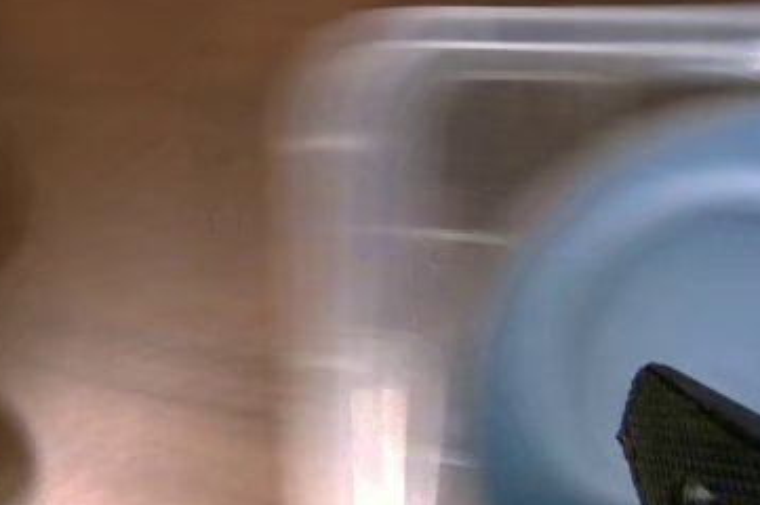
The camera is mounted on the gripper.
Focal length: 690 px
How far does the TCP still need to travel forward to reach the level of the blue bowl near 752,255? Roughly is fine.
=> 5 in forward.
what sideways move puts the gripper in line with the blue bowl near 752,255? Roughly is fine.
=> Maybe 6 in to the right.
